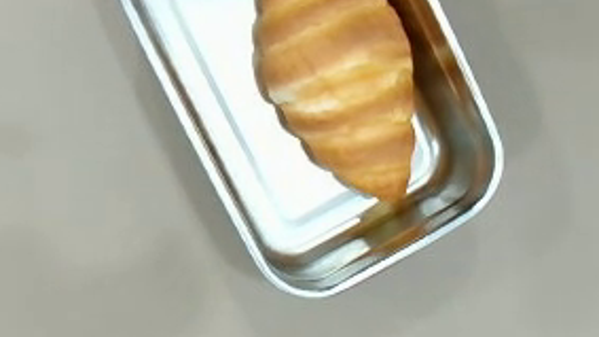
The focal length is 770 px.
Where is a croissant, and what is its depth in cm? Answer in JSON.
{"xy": [333, 51], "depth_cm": 33.9}
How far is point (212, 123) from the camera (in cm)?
37.0
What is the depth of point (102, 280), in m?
0.37
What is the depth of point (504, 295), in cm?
40.4
